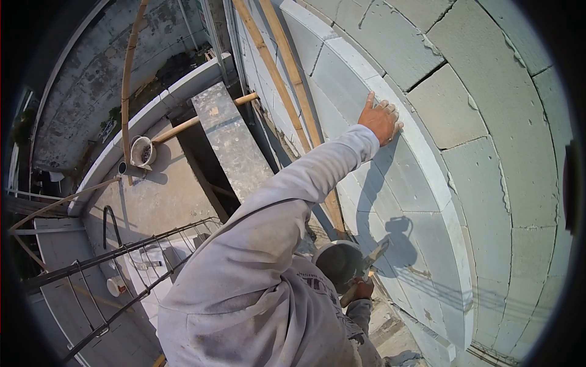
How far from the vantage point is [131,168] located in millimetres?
1093

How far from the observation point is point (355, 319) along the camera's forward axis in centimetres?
41.3

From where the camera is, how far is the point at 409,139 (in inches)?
16.56

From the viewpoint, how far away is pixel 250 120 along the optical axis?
2.30 meters

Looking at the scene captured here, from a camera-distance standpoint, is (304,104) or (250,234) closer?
(250,234)

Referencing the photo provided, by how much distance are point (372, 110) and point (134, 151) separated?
1.78 metres

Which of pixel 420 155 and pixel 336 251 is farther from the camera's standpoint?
pixel 336 251

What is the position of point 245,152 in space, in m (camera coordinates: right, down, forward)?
(-0.336, -0.249, 1.301)

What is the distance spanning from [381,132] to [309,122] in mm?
452

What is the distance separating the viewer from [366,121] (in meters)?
0.38

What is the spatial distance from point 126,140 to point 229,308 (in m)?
1.49

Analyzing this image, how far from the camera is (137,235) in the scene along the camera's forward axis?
1.30 meters

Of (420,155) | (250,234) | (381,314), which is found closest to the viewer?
(250,234)

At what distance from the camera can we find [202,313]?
100mm

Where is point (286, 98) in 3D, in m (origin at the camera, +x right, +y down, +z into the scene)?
(-0.029, -0.373, 0.730)

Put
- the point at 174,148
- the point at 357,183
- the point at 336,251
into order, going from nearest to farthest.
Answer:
the point at 357,183 → the point at 336,251 → the point at 174,148

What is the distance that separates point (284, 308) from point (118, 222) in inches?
82.54

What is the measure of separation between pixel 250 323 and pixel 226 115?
4.759ft

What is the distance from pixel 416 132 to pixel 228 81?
173.1cm

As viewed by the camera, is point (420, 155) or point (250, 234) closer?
point (250, 234)

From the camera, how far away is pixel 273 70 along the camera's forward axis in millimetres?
640

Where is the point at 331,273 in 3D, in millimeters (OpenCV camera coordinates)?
(216, 480, 966)

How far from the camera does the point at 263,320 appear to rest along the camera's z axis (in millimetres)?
132
